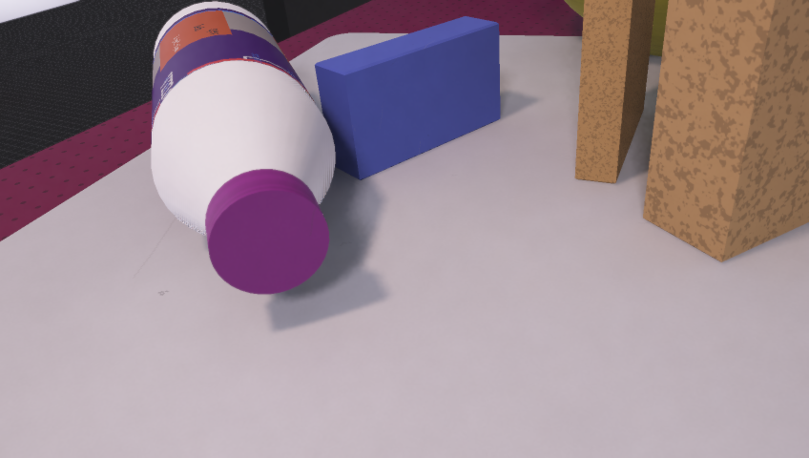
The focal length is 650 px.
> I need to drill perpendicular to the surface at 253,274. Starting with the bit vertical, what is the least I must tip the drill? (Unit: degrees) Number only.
90
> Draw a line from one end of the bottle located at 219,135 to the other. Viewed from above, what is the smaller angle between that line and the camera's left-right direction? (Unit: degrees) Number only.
72
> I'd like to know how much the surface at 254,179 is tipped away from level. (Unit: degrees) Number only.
1
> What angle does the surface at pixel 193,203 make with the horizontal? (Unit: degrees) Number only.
83
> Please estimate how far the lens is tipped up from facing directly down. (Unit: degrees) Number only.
58
